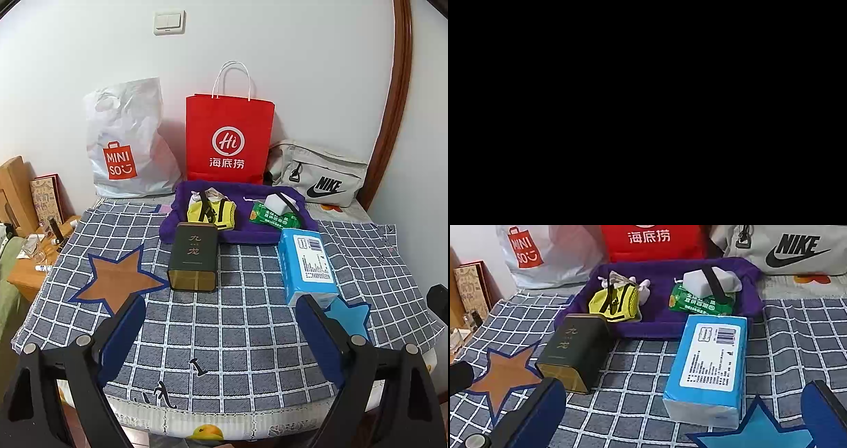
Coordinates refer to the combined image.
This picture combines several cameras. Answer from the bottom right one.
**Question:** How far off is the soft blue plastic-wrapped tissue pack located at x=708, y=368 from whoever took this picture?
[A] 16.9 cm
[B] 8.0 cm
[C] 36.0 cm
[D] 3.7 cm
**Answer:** C

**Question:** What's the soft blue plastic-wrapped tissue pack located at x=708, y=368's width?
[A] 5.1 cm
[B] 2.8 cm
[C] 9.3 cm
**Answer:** C

